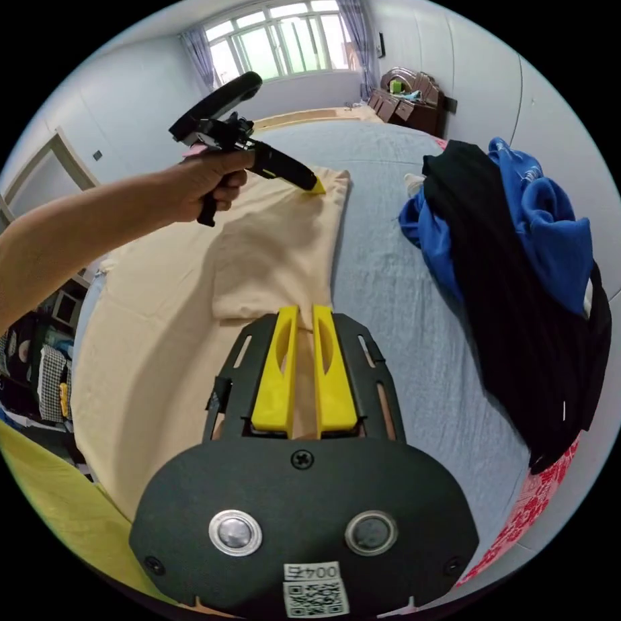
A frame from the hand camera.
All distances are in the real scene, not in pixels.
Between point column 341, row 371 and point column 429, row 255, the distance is seventeen centimetres.
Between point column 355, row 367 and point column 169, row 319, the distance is twenty-five centimetres.
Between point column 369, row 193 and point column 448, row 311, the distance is twenty-one centimetres.
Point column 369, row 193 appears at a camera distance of twenty-six centimetres.
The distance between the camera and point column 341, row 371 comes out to eight centimetres.
